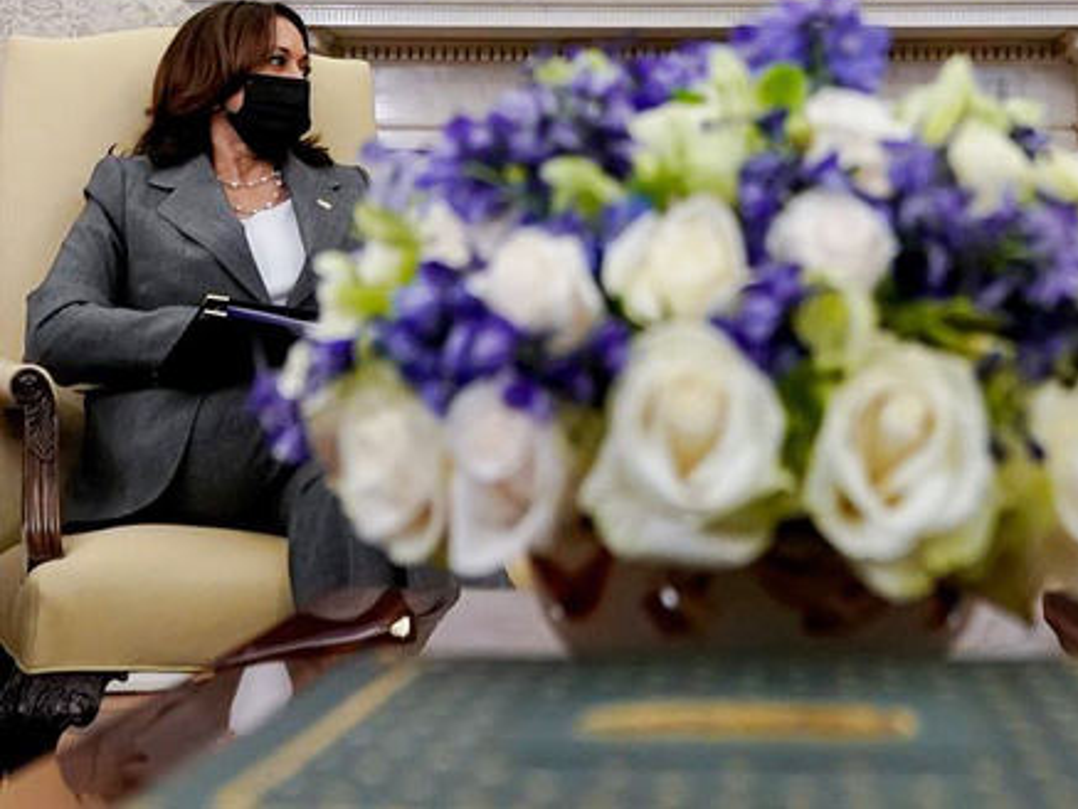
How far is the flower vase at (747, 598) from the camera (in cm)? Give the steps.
Opposite edges: (531, 590), (954, 593)
Actual size ≈ 26.4 cm
Apparent size = √((954 − 531)² + (593 − 590)²) = 423 px
Focal length ≈ 1590 px
Distance from the camera = focal length × actual size / apparent size = 1590 × 26.4 / 423 = 99.2 cm
